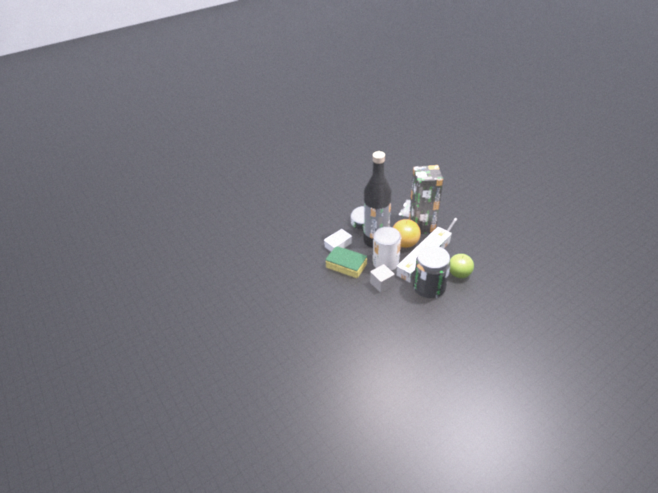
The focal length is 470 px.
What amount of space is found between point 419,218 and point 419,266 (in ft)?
0.806

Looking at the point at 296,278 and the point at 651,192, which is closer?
the point at 296,278

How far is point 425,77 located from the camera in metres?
2.293

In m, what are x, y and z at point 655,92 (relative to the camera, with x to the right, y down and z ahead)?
(1.432, -0.676, 2.078)

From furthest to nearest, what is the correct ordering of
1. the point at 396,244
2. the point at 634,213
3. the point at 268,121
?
the point at 268,121, the point at 634,213, the point at 396,244

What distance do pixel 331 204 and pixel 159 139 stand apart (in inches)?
33.73

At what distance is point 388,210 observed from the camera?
4.404ft

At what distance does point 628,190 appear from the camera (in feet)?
5.170

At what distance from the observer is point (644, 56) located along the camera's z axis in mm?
2367

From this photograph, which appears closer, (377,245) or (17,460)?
(17,460)

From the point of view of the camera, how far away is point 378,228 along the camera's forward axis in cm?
136.8

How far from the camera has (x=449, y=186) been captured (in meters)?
1.632

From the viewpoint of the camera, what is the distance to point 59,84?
7.955ft

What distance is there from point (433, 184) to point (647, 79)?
1.560 m

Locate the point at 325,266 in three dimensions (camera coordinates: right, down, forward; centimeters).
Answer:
(-1.1, 5.8, 137.3)

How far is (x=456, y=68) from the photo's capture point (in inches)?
92.75

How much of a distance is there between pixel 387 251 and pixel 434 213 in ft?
0.726
